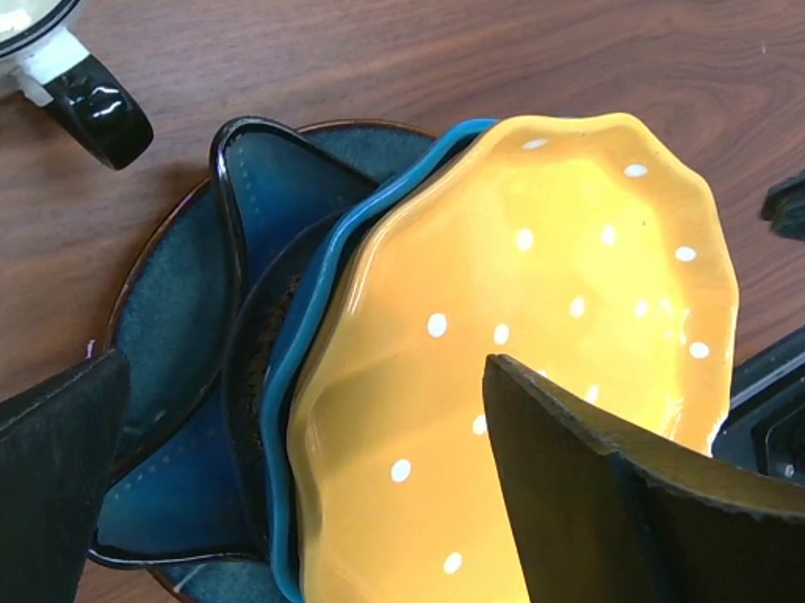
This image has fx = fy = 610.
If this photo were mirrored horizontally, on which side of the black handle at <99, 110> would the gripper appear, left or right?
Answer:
left
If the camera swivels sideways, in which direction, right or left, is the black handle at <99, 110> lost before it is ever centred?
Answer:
right
